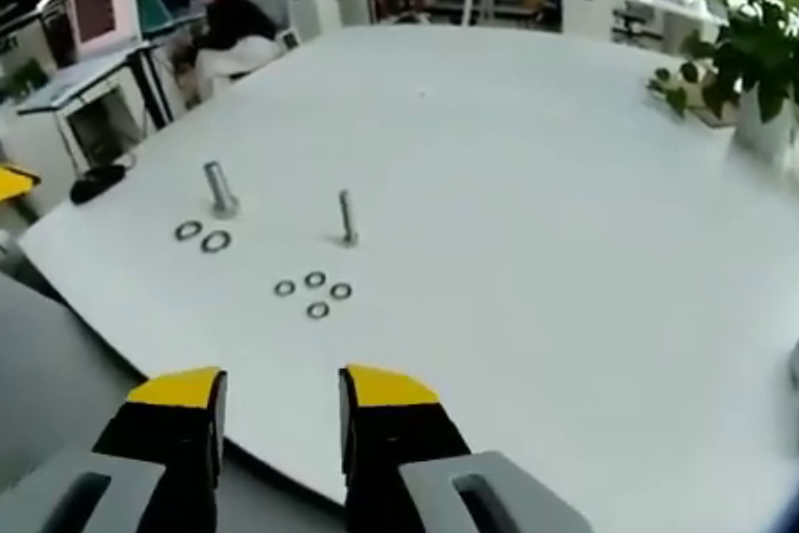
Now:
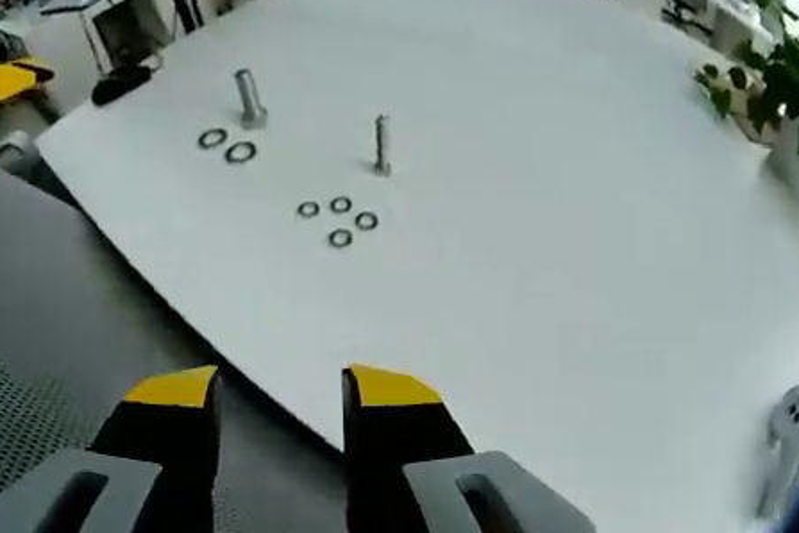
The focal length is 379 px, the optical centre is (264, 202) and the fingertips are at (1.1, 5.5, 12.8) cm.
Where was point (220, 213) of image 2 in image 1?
[200, 300]
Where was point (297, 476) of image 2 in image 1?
[297, 532]
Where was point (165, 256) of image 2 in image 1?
[150, 346]
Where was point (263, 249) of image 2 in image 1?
[244, 329]
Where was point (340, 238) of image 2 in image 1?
[317, 310]
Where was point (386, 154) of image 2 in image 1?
[353, 226]
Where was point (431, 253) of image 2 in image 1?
[407, 310]
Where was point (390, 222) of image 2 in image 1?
[364, 288]
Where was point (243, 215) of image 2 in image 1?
[223, 299]
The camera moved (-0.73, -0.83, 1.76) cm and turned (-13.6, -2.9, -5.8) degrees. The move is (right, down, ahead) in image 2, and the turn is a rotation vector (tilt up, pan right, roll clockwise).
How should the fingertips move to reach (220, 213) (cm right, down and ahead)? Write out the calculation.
Same point in image 1: (200, 300)
Lens distortion: too large to triangulate
Estimated depth ≈ 35.1 cm
Right of the camera = (x − centre x) × depth / focal length = (220 − 264) × 35.1 / 379 = -4.1 cm
Down from the camera = (y − centre y) × depth / focal length = (213 − 202) × 35.1 / 379 = 1.0 cm
Offset = (right, down, depth) − fingertips = (-4.1, 1.0, 35.1) − (1.1, 5.5, 12.8) = (-5.2, -4.5, 22.3) cm
Between the fingers? no
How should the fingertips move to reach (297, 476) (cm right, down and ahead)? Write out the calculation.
Same point in image 1: (297, 532)
Lens distortion: too large to triangulate
Estimated depth ≈ 19.1 cm
Right of the camera ≈ 2.0 cm
Down from the camera ≈ 17.2 cm
Offset = (right, down, depth) − fingertips = (2.0, 17.2, 19.1) − (1.1, 5.5, 12.8) = (0.9, 11.7, 6.3) cm
Between the fingers? no
